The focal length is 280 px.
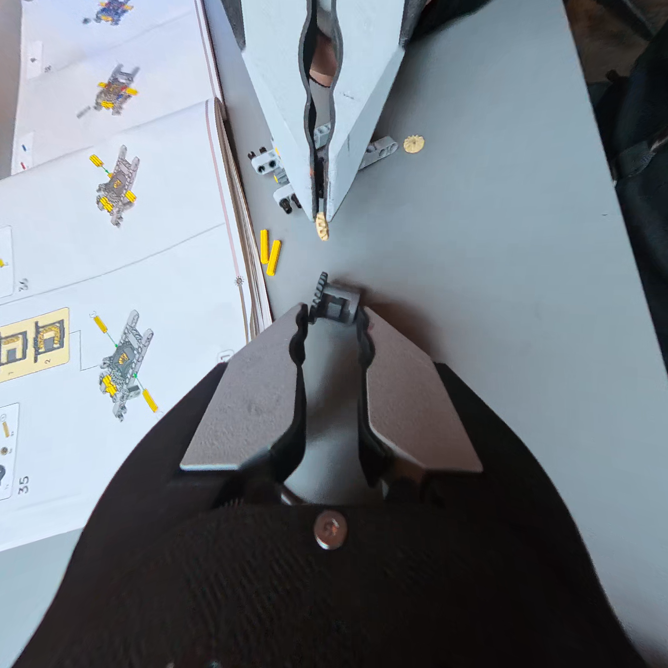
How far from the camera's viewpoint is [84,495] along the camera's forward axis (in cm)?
15.5

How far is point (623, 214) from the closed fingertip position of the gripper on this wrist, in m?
0.207

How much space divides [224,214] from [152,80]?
177 millimetres

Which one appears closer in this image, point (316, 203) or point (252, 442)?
point (252, 442)

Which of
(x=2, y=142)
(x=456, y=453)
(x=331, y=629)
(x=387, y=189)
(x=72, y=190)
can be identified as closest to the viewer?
(x=331, y=629)

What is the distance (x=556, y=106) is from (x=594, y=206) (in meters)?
0.074

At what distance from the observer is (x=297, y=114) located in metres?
0.109

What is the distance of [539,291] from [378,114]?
4.57 inches

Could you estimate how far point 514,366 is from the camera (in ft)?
0.455

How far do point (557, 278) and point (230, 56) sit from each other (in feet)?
0.998

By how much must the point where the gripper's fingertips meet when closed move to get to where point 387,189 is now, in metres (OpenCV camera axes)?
(0.034, -0.077, 0.026)

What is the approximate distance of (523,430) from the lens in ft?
0.430

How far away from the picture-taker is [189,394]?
0.082 m

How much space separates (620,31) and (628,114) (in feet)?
4.842

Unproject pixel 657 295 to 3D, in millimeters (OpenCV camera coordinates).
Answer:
(219, -26, 190)

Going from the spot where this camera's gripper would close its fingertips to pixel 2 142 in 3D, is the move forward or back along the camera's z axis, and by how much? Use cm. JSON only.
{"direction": "forward", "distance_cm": 10.6}

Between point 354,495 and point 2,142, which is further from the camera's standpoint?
point 2,142

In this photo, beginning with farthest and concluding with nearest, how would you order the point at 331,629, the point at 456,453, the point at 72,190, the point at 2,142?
the point at 2,142, the point at 72,190, the point at 456,453, the point at 331,629

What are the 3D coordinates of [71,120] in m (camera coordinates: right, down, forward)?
(-0.229, -0.186, 0.245)

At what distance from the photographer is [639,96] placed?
0.185 metres

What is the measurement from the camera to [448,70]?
19.5cm

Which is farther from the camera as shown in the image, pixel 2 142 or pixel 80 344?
pixel 2 142

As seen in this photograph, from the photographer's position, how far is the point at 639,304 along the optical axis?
13.7cm

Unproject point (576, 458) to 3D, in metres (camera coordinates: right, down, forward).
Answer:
(0.108, 0.055, 0.124)

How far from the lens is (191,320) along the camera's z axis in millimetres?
169

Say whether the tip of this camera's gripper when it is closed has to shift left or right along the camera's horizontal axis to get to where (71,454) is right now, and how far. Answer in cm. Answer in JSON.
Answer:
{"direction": "left", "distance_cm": 15.2}

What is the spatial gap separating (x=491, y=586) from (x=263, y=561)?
3.6 cm
